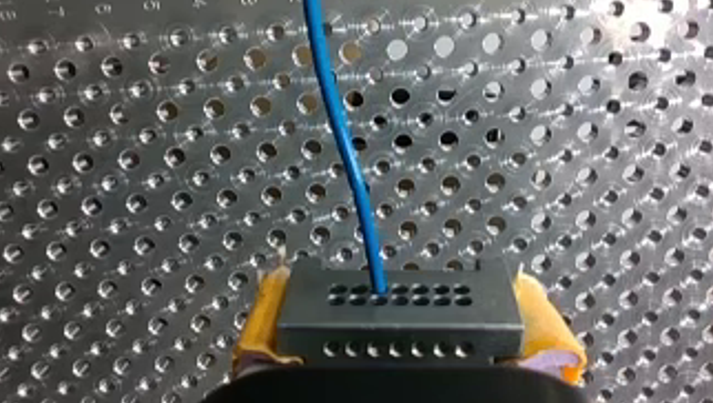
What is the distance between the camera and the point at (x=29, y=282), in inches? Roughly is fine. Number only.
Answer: 12
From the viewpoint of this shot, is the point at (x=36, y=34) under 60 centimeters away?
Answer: yes
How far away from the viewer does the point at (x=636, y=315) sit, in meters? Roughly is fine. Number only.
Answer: 0.31
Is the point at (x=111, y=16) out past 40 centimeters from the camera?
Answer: no
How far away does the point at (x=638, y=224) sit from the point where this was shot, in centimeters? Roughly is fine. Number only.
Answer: 30
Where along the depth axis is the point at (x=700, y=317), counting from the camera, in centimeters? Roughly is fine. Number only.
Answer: 31
